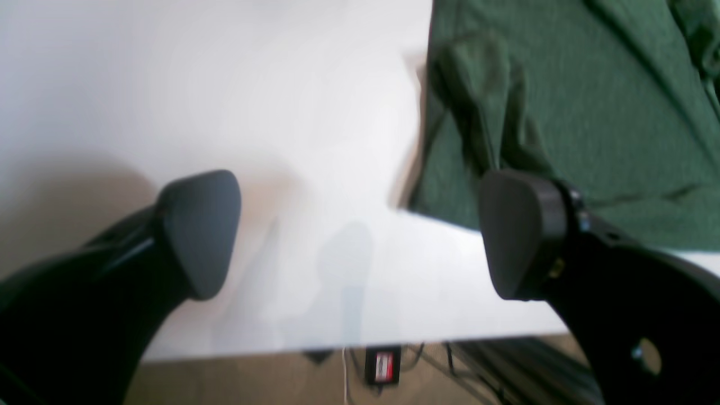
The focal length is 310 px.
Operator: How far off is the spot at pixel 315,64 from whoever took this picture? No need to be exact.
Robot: 17 centimeters
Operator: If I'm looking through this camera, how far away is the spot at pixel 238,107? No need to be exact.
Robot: 17 centimeters
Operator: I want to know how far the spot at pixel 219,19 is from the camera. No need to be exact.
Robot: 16 centimeters
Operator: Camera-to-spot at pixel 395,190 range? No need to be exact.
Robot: 19 centimeters
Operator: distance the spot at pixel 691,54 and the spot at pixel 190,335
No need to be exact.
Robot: 43 centimeters
